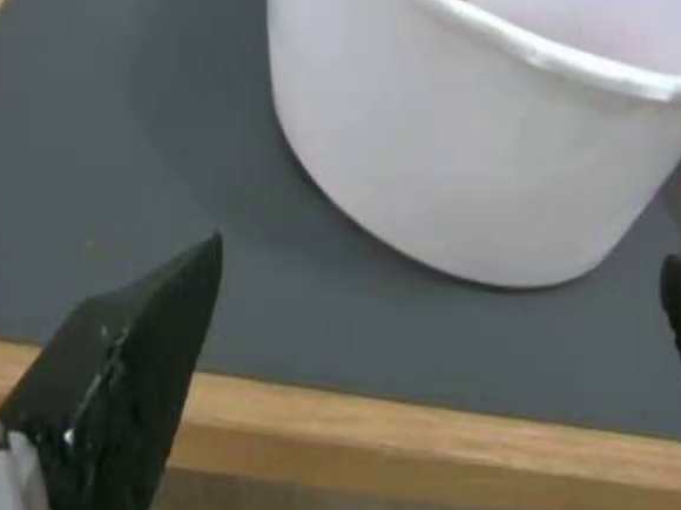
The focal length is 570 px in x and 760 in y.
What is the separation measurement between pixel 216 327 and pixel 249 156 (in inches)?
3.10

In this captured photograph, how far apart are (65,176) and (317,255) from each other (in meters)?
0.103

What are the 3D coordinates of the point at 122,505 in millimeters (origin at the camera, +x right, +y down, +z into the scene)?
(-33, 29, 91)

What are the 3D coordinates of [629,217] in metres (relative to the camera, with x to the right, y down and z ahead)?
(0.125, -0.012, 0.237)

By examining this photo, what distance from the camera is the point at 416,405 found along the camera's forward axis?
20.8 centimetres

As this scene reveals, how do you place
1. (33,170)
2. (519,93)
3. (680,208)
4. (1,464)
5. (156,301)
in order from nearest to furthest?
(1,464) < (156,301) < (519,93) < (33,170) < (680,208)

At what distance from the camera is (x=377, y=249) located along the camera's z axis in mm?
250

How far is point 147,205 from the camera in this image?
23.8 centimetres

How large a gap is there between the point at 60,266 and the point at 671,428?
240 mm

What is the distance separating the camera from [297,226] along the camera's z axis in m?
0.248

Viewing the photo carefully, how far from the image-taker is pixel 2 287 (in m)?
0.203

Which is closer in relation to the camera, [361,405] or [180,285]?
[180,285]

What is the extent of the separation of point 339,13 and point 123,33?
151 mm

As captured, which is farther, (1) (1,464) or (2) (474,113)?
(2) (474,113)

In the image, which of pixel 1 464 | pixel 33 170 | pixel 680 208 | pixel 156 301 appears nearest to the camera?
pixel 1 464

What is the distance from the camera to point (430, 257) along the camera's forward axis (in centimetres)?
24.3

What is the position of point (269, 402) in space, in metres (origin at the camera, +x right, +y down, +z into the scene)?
(-0.024, 0.038, 0.198)

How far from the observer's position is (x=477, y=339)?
230mm

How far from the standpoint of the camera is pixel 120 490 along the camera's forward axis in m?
0.090

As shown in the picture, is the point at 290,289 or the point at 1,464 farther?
the point at 290,289

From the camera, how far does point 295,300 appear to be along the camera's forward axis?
0.224 m

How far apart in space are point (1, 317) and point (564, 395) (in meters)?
0.203

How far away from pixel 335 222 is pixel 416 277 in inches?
1.58
